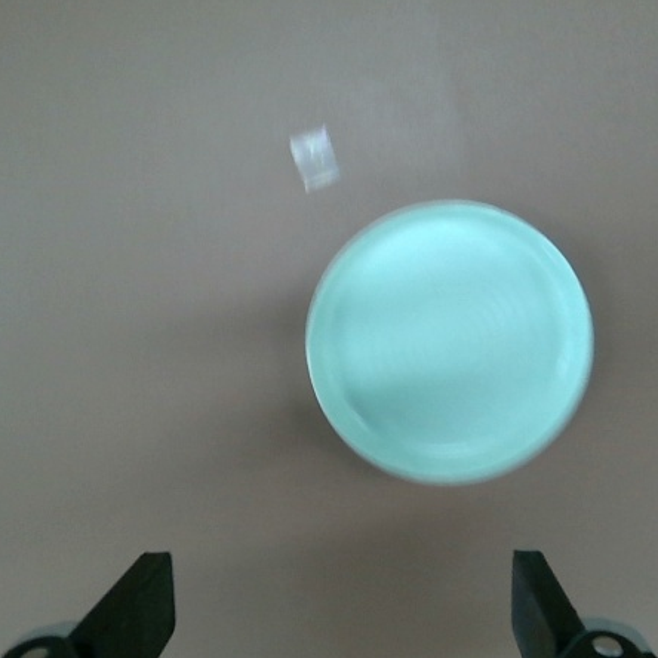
gripper line-up move for the green plate at 449,326 ... 2 inches right, then 2 inches up
